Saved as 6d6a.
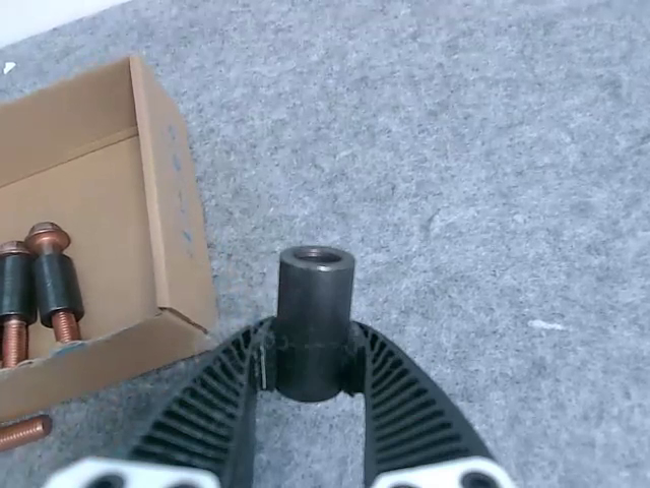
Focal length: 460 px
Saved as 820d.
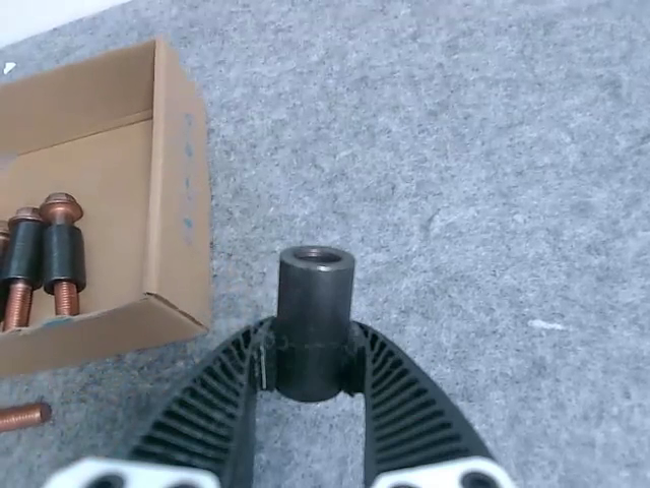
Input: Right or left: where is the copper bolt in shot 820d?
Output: left
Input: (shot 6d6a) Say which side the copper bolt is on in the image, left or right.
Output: left
